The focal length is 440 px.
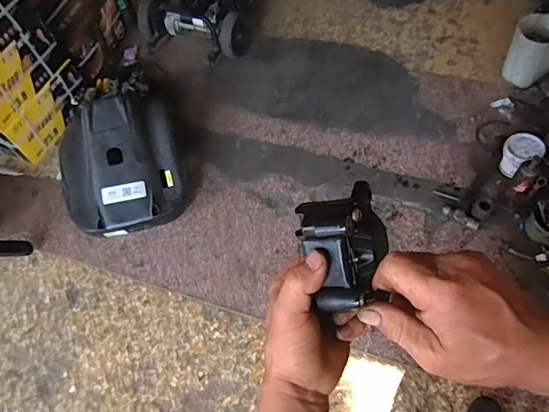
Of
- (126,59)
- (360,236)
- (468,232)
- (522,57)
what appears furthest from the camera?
(126,59)

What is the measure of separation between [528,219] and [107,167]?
137.2 cm

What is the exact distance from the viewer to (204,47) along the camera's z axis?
1.881 metres

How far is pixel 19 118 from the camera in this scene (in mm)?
1559

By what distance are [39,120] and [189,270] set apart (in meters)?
0.811

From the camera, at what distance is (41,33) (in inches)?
61.12

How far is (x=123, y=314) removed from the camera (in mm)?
1405

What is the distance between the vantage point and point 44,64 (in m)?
1.591

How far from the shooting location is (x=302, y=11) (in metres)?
2.007

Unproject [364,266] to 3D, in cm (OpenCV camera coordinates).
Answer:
(6.9, 4.6, 33.7)

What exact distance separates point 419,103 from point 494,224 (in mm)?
550

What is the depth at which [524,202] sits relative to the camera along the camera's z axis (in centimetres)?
138.4

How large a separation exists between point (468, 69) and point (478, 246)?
0.768m

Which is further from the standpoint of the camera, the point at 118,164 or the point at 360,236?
the point at 118,164

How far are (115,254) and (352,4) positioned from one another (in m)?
1.496

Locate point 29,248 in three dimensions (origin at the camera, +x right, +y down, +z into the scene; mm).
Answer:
(-848, 148, 1537)

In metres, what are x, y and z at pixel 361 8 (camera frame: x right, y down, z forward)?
(0.395, -0.894, 2.001)

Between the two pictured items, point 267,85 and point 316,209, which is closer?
point 316,209

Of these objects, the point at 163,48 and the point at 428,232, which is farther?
the point at 163,48

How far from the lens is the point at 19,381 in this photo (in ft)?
4.357

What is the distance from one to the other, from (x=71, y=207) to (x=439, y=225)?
1.233 meters

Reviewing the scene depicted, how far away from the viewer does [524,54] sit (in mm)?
1556

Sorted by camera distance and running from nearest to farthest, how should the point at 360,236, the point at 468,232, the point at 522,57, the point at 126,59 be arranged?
the point at 360,236 < the point at 468,232 < the point at 522,57 < the point at 126,59
